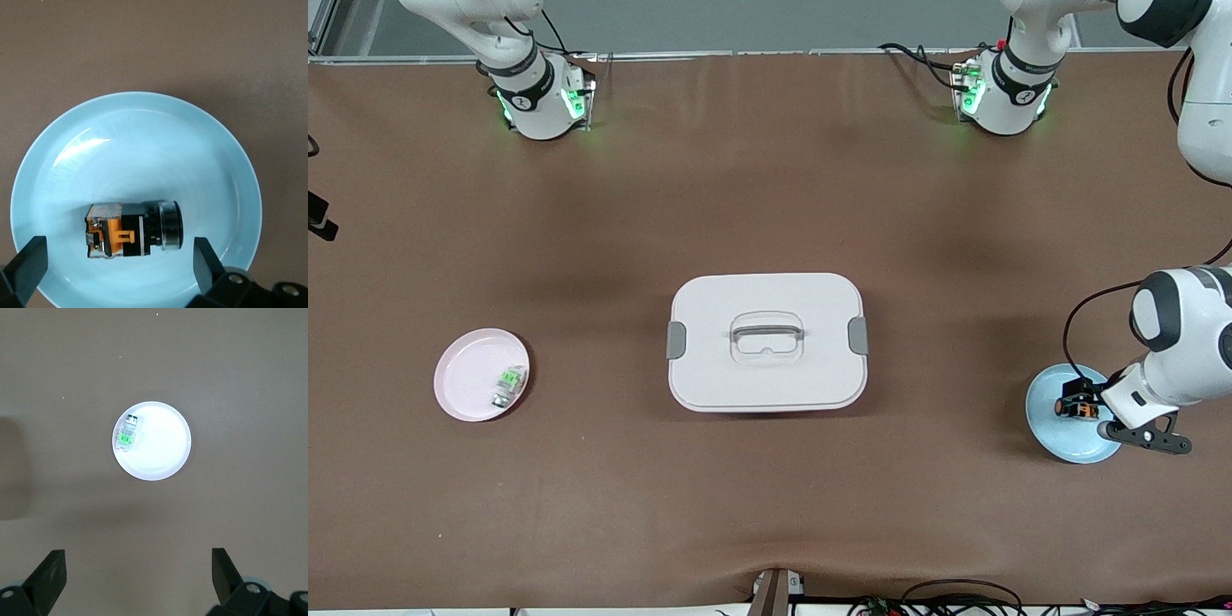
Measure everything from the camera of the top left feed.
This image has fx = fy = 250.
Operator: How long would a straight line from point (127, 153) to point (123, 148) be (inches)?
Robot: 0.2 inches
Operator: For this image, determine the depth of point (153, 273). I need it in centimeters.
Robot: 20.2 centimeters
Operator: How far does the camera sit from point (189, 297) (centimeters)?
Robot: 20.1 centimeters
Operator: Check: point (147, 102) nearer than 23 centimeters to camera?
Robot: Yes
